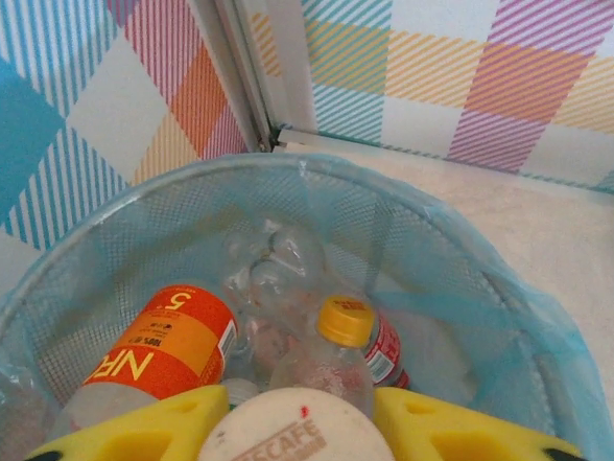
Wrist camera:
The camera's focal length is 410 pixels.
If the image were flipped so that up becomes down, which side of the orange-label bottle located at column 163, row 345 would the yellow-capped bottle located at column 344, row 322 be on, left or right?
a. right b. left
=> a
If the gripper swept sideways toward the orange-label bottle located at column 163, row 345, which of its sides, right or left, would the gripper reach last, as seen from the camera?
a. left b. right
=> a
